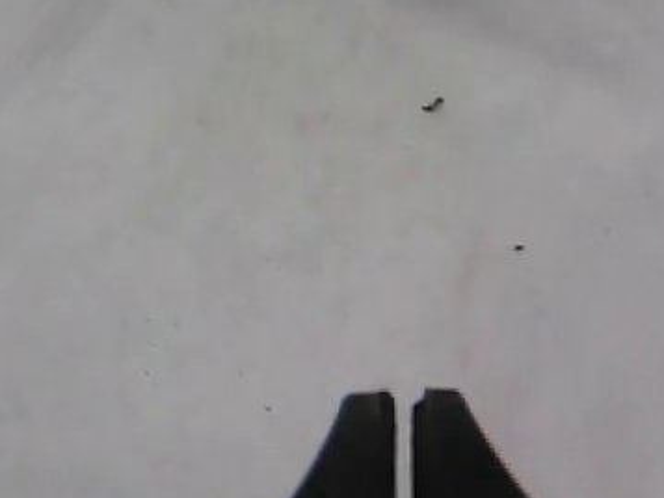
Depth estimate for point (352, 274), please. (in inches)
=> The depth is 14.1 inches.
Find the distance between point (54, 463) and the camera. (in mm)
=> Approximately 361 millimetres.
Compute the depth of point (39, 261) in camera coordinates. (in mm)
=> Estimated at 388 millimetres.
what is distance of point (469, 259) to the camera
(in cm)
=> 35.0 centimetres, roughly.
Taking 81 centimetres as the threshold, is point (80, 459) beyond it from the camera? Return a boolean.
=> False
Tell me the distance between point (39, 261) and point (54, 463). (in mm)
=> Close to 82 millimetres.
